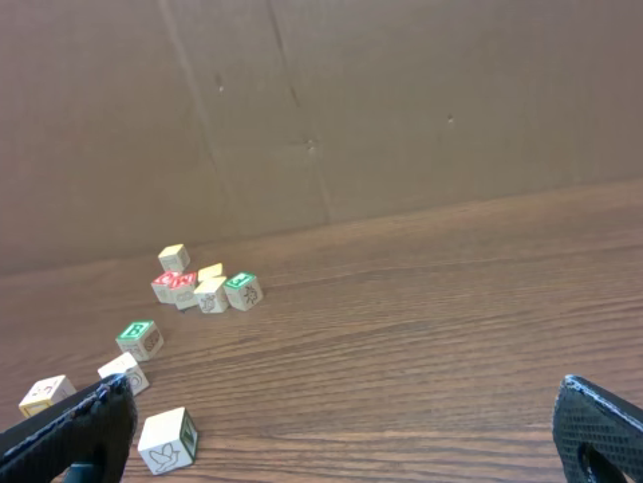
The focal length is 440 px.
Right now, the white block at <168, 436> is 26.8 centimetres from the gripper tips.
